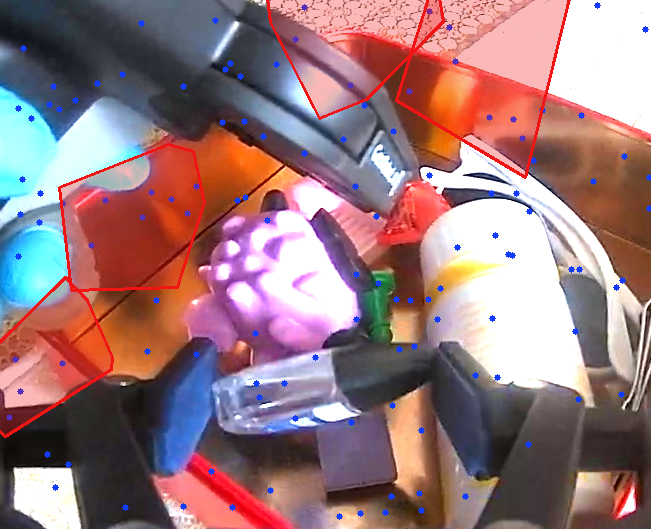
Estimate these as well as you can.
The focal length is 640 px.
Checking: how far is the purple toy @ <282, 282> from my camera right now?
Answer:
~18.6 cm
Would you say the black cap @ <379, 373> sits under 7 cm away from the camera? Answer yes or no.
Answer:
no
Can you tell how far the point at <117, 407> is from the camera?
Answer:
~8.7 cm
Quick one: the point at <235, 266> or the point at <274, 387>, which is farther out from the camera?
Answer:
the point at <235, 266>
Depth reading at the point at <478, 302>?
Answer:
~17.7 cm
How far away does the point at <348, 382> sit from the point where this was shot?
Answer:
~13.1 cm
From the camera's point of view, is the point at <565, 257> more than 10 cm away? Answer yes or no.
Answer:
yes
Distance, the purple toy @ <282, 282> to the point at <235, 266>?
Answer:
~1.6 cm
